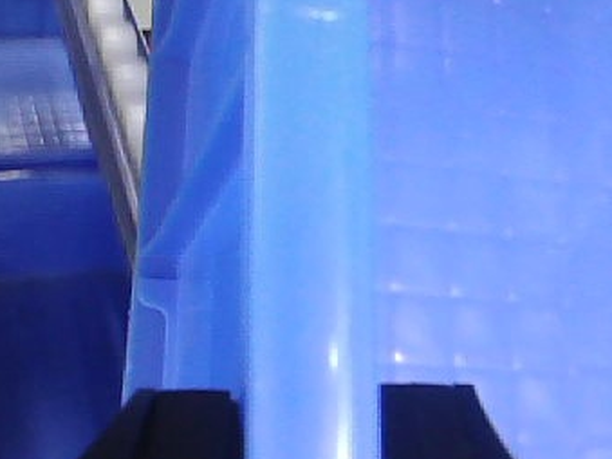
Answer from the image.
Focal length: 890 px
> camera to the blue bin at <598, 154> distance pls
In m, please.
approx. 0.318 m
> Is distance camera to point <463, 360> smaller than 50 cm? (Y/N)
Y
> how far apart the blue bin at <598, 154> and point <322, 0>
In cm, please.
approx. 23.2 cm
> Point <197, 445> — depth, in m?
approx. 0.098 m
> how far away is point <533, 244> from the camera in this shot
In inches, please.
approx. 11.8 in
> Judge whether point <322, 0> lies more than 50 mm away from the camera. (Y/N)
Y
